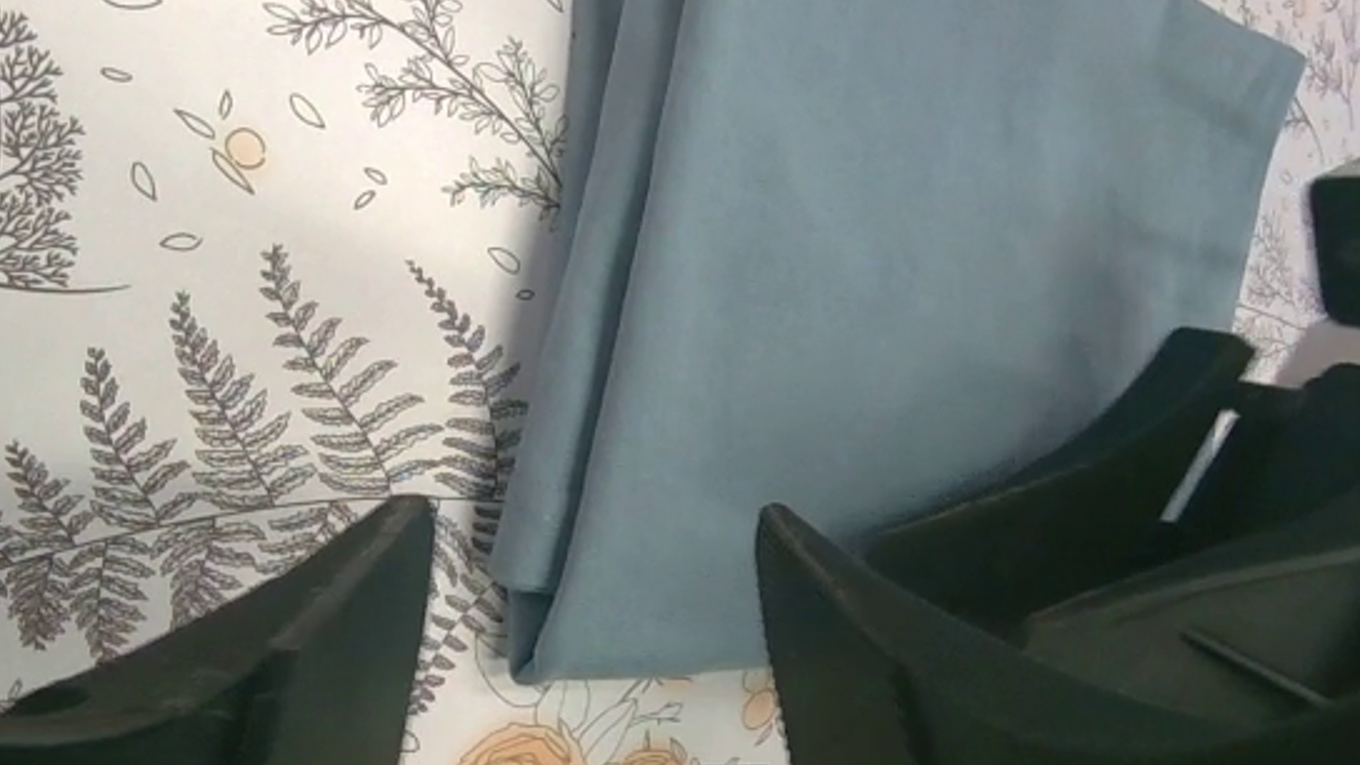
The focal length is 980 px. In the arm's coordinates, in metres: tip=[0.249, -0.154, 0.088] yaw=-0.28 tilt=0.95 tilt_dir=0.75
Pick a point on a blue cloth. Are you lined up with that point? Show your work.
Blue cloth: pixel (928, 158)
Spot straight below the gripper: (392, 462)
Gap right in the image ≈ 0.137 m
Gap up in the image ≈ 0.072 m
Image right, in the arm's axes = (cos(yaw), sin(yaw)) = (cos(-0.28), sin(-0.28)) = (0.961, -0.276)
Image up, in the arm's axes = (-sin(yaw), cos(yaw)) = (0.276, 0.961)
Move = gap right · image right + gap up · image up = 0.137 · (0.961, -0.276) + 0.072 · (0.276, 0.961) = (0.152, 0.031) m
Goal = tip + move = (0.249, -0.154) + (0.152, 0.031) = (0.401, -0.123) m
Length of the move = √(0.152² + 0.031²) = 0.155 m
Lined up (within 0.02 m)? 0.155 ≥ 0.02, so no
